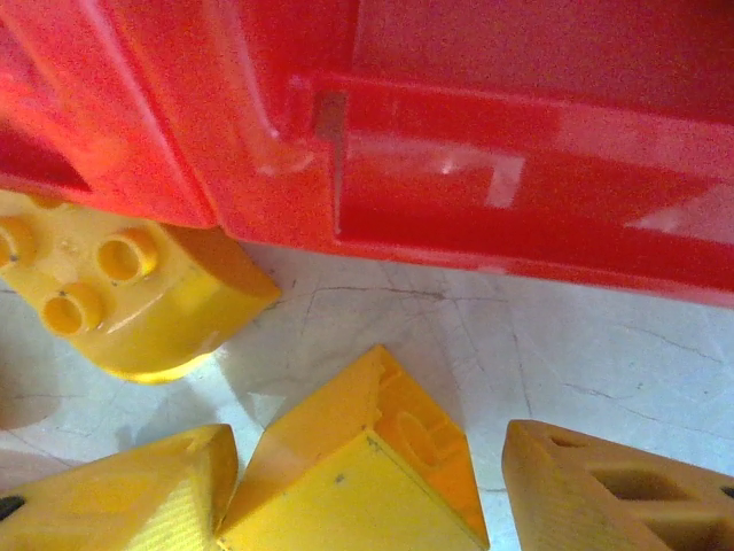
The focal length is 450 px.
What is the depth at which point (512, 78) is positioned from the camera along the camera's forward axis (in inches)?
3.10

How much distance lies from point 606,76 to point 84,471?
10.8cm

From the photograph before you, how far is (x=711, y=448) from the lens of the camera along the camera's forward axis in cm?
10.2

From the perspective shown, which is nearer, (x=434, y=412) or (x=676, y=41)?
(x=676, y=41)

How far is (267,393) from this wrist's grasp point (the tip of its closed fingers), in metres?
0.029

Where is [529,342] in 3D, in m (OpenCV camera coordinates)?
(0.037, 0.014, 0.098)

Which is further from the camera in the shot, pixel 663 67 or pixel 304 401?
pixel 304 401

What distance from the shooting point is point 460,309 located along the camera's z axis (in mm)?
97

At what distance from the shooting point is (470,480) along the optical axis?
8.8 cm

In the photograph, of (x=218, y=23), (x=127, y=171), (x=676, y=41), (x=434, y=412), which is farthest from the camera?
(x=434, y=412)

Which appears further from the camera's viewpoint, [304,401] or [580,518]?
[304,401]

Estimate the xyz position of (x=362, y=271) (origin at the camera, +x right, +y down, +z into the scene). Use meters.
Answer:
(0.000, -0.001, 0.096)

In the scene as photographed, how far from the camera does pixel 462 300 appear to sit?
9.6 centimetres

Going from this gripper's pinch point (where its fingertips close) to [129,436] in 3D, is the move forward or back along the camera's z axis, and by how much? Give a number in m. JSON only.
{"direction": "forward", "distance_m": 0.022}

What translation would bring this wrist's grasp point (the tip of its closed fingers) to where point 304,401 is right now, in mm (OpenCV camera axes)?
(-15, -6, 13)

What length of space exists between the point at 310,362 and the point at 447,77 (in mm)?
66

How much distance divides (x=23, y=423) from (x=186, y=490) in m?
0.077

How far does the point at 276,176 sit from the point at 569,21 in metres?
0.063

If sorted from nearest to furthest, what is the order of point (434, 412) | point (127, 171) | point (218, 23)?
1. point (218, 23)
2. point (127, 171)
3. point (434, 412)

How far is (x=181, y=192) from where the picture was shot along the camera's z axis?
5.4 centimetres

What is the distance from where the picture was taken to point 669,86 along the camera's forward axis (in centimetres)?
7.7

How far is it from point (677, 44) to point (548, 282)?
0.153ft

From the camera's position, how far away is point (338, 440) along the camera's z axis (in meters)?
0.076

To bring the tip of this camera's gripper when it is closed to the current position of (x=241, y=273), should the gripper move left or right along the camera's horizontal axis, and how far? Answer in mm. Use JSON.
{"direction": "left", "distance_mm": 26}

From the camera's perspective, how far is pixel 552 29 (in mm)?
76

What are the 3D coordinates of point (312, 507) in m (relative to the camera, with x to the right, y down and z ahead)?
(-0.008, 0.039, 0.076)
